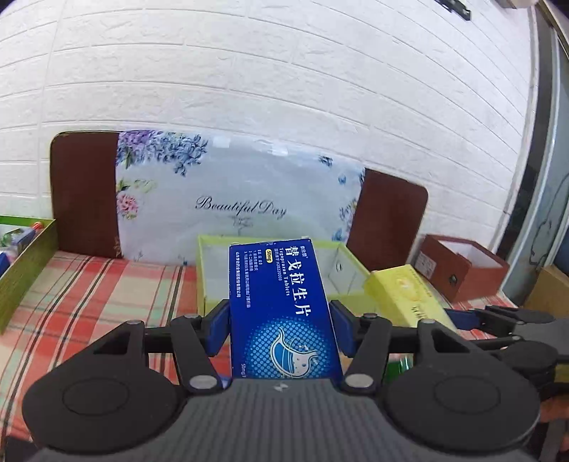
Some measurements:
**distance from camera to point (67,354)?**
Estimated at 9.5in.

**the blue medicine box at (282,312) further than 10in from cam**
No

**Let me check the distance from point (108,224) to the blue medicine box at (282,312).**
Roughly 18.2in in a straight line.

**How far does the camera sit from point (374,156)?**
About 20.9in from the camera.

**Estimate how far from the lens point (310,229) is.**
It's about 21.4in away.

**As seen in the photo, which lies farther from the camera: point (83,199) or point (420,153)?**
Point (420,153) lies farther out.

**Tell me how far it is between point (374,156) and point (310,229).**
Close to 8.4in.

